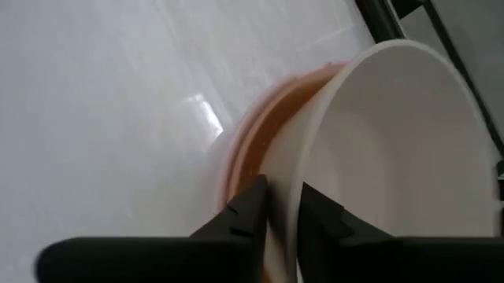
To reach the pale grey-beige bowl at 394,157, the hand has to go right.
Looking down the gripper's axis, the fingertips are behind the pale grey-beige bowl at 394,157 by 5 cm.
